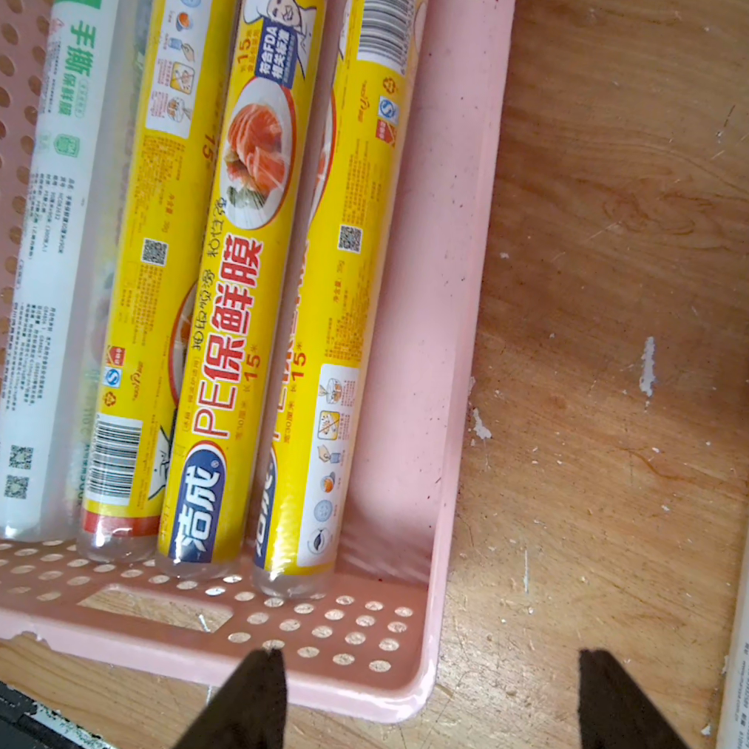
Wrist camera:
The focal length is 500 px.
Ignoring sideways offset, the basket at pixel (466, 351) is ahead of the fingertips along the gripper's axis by 11 cm.
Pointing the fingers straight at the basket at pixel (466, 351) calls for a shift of 1 cm to the right and 2 cm up.
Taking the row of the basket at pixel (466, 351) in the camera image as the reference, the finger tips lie below it.
